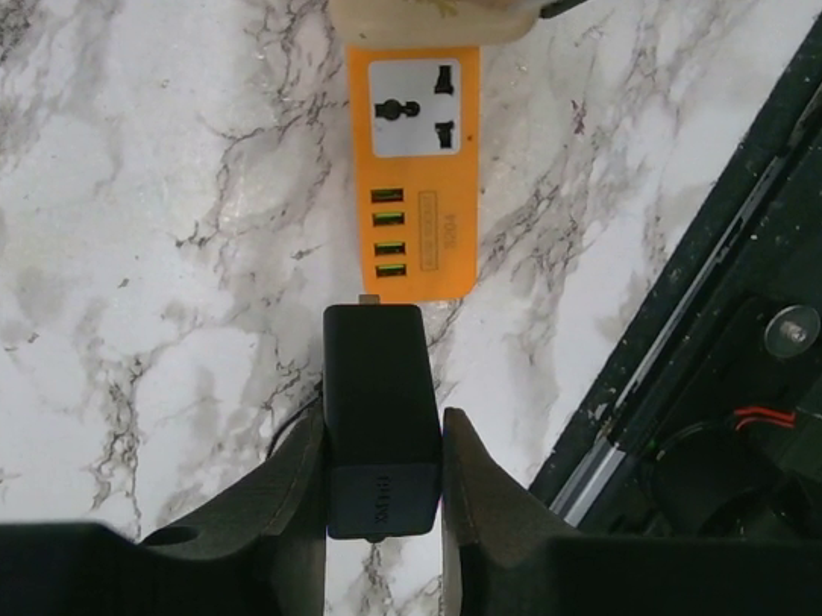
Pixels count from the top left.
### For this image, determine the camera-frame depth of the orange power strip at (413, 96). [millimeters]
221 millimeters

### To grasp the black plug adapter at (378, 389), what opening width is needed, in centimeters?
2.5 centimeters

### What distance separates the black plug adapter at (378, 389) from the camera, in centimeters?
13.8 centimeters

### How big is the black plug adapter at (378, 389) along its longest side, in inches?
2.2 inches

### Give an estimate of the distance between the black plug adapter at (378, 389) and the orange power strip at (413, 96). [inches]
5.3 inches

